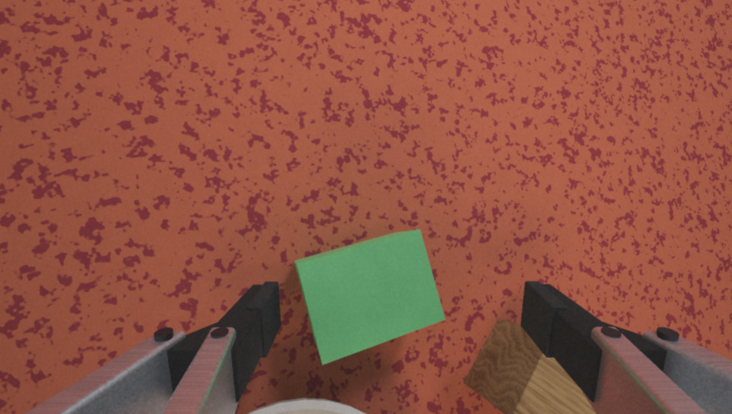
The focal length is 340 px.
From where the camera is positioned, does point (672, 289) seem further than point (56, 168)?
Yes

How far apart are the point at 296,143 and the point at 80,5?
10.7cm

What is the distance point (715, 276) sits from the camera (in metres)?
0.21

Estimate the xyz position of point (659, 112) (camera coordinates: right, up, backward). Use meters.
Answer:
(0.189, 0.061, -0.216)

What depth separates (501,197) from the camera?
18.2 centimetres

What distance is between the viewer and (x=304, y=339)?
150mm

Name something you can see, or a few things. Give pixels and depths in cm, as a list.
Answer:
- block (368, 293): 12.4 cm
- cube (523, 377): 13.7 cm

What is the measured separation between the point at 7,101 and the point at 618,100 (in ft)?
1.02

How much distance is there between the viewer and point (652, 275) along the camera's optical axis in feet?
0.65

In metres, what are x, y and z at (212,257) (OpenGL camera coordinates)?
(-0.066, -0.022, -0.145)

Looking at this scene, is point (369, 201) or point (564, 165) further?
point (564, 165)

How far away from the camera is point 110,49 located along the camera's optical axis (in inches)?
5.72

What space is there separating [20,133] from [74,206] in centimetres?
3.5

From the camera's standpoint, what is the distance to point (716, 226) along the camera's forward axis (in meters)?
0.22

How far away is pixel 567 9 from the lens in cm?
20.9

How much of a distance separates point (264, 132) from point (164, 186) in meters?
0.05

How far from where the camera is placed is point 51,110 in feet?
0.45

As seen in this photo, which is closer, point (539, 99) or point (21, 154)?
point (21, 154)
